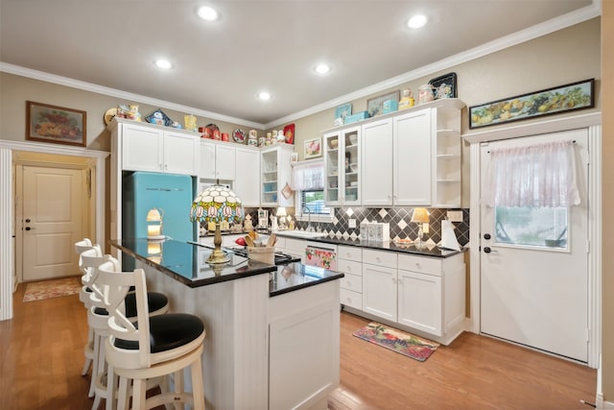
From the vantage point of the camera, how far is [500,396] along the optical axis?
202 centimetres

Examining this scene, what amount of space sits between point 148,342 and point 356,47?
301 cm

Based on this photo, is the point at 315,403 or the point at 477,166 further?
the point at 477,166

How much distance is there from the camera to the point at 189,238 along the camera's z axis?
4102 mm

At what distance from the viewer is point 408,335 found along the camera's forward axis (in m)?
2.93

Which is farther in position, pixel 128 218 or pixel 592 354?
pixel 128 218

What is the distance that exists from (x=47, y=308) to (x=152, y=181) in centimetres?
216

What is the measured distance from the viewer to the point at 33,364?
239 cm

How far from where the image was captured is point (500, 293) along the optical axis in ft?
9.27

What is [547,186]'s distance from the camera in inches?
98.8

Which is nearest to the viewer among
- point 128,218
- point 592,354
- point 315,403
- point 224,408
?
point 224,408

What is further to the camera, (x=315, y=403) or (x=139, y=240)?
(x=139, y=240)

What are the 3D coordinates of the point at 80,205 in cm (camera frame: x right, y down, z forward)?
(-450, 0, 562)

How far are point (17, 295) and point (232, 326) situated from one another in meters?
5.02

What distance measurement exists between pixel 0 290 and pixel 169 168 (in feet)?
7.60

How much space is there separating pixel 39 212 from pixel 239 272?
19.6 ft

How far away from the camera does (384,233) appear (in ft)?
11.9

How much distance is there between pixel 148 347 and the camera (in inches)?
49.7

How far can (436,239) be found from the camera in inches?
129

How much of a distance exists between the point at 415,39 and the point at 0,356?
4.80 m

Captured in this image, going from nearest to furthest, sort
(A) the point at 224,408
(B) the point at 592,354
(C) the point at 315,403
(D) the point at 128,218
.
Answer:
1. (A) the point at 224,408
2. (C) the point at 315,403
3. (B) the point at 592,354
4. (D) the point at 128,218

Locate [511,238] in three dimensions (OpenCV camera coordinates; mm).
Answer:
(2007, 329, 2775)

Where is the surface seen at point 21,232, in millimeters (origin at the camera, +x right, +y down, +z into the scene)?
(-5081, 495, 5043)
